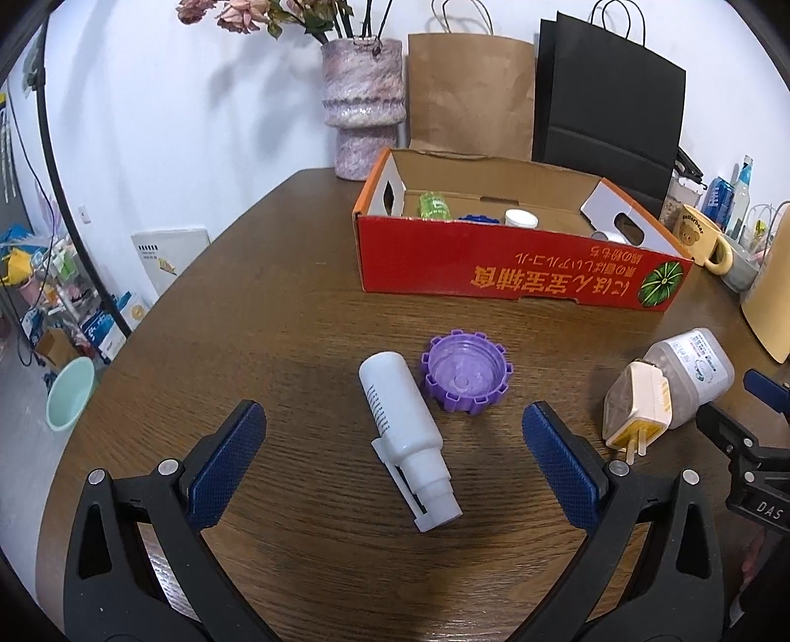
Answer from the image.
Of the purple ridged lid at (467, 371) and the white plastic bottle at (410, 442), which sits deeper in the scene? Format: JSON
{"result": "purple ridged lid"}

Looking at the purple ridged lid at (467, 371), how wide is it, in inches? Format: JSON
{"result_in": 2.0}

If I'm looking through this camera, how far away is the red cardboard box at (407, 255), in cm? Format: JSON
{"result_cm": 21.7}

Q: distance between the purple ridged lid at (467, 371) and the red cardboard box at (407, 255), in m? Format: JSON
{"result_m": 0.094}

